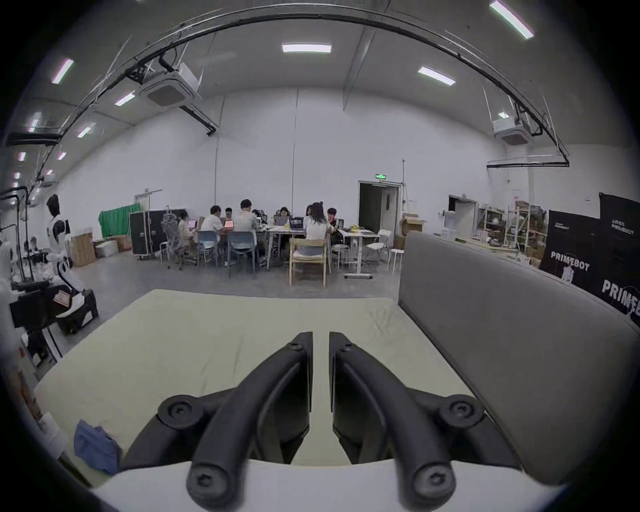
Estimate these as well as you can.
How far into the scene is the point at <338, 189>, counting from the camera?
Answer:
About 19.0 feet.
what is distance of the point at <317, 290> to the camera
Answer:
About 9.0 feet.
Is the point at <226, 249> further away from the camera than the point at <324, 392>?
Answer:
Yes.
